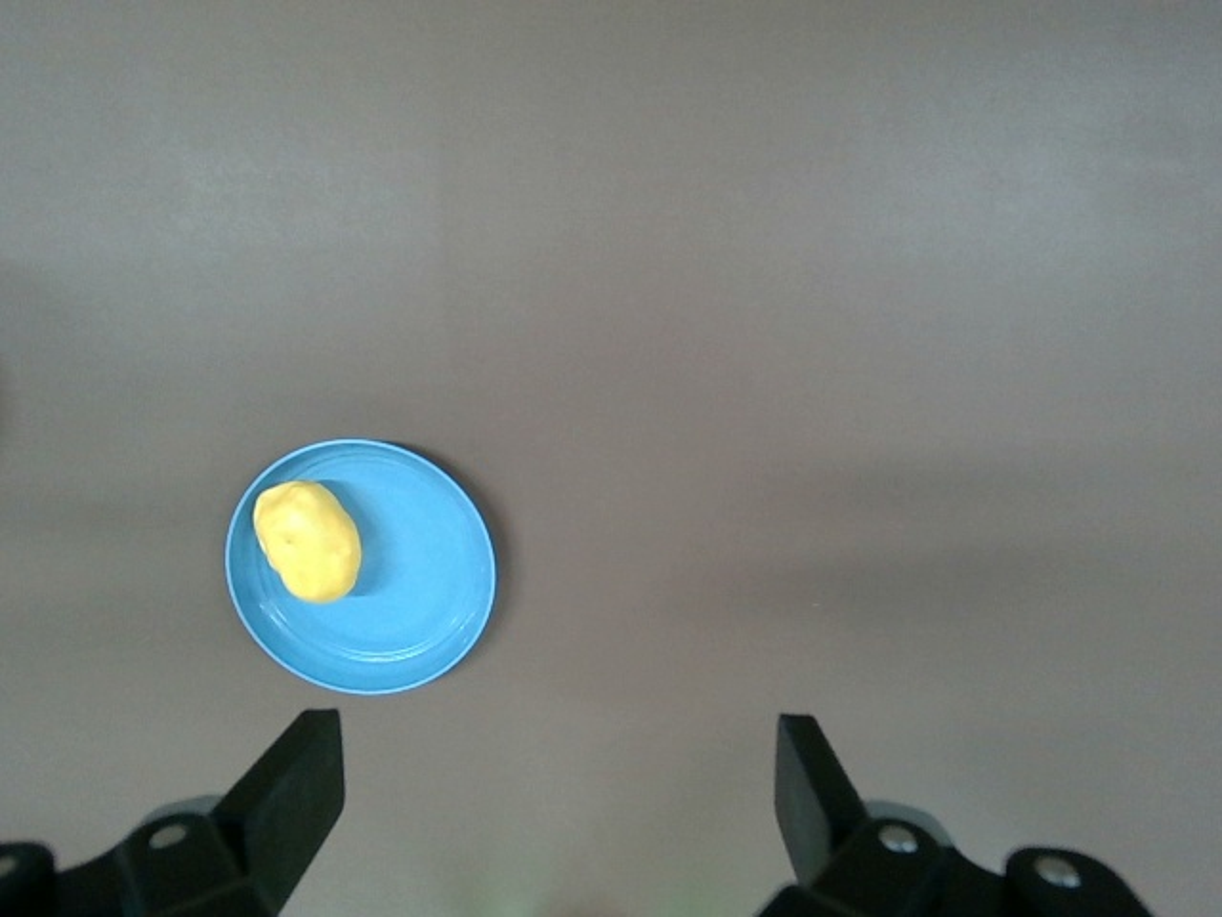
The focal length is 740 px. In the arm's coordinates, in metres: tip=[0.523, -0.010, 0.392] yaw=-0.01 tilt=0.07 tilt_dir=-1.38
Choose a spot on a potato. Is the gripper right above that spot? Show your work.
Potato: at (306, 541)
Going straight down, the gripper lands at: (588, 447)
Offset right in the picture ≈ -0.194 m
Offset up in the picture ≈ -0.055 m
Picture right, in the arm's axes = (cos(yaw), sin(yaw)) = (cos(-0.01), sin(-0.01)) = (1.000, -0.010)
Picture up, in the arm's axes = (-sin(yaw), cos(yaw)) = (0.010, 1.000)
Move = offset right * picture right + offset up * picture up = -0.194 * (1.000, -0.010) + (-0.055) * (0.010, 1.000) = (-0.195, -0.053) m
New position = tip + move = (0.523, -0.010) + (-0.195, -0.053) = (0.328, -0.063) m
Distance to move = sqrt((-0.195)^2 + (-0.053)^2) = 0.202 m
Lined up (within 0.02 m)? 0.202 >= 0.02, so no
